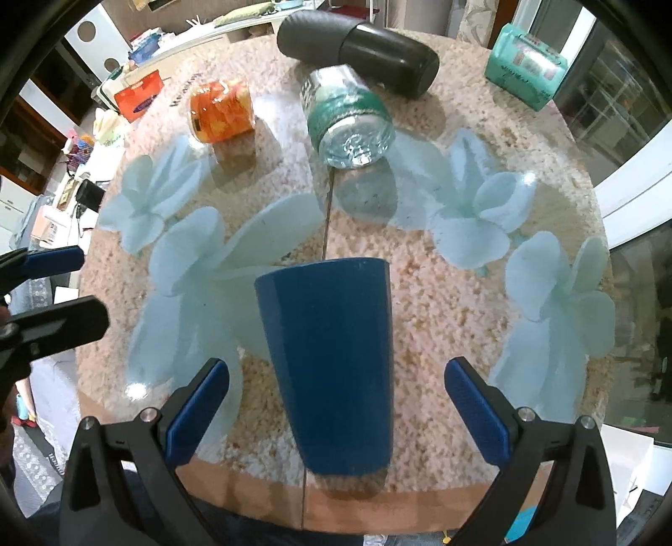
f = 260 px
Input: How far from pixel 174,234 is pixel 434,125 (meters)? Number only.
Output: 0.277
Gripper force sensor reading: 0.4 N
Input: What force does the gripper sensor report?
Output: The gripper force sensor reports 0.4 N.
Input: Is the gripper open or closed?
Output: The gripper is open, with its two fingers spread apart.
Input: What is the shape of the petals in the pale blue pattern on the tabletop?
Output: Rounded and elongated
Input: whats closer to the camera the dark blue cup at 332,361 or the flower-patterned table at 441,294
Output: dark blue cup
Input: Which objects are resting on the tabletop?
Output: Cup, clear bottle, black cylindrical object, orange-wrapped item, green packet
